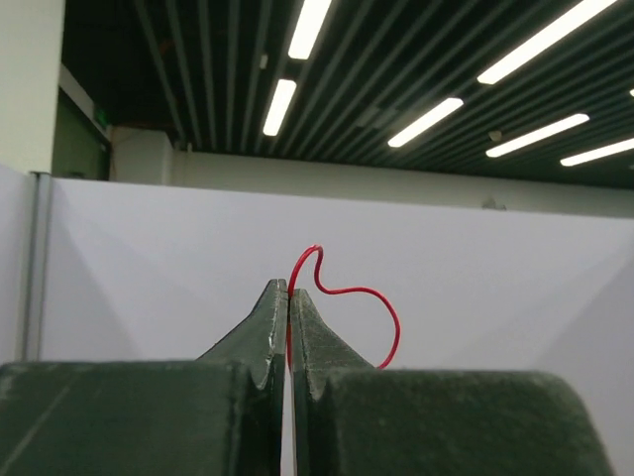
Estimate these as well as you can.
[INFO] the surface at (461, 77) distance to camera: 3.038 m
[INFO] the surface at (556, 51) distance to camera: 2.712 m
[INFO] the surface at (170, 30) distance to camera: 2.725 m
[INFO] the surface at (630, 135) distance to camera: 3.522 m
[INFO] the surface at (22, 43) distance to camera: 0.987 m
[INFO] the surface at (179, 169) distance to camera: 4.299 m
